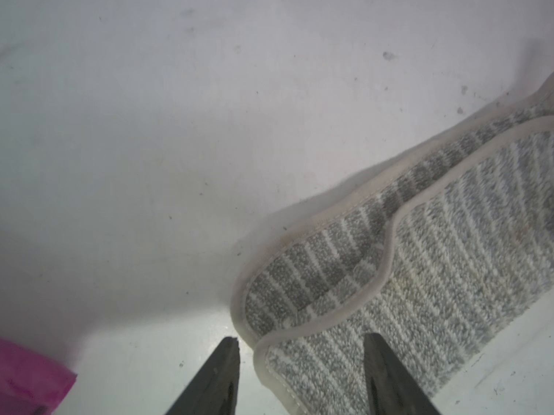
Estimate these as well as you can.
Checking: how far is point 184,43 from my camera right now in cm?
11.7 centimetres
distance camera point 332,82
Report lengths in cm.
13.1 centimetres
Work out how far point 476,113 is from point 235,28. Report lengths in cm.
15.1 centimetres
What's the depth of point 78,159 in this frame in cm?
11.4 centimetres
Out of point 235,28 and point 476,113, which is closer in?
Point 235,28
Quick one: depth of point 130,322 in cm?
12.4 centimetres
how far away is point 389,220 from the camera in this shot
Report lengths in cm.
14.0 centimetres
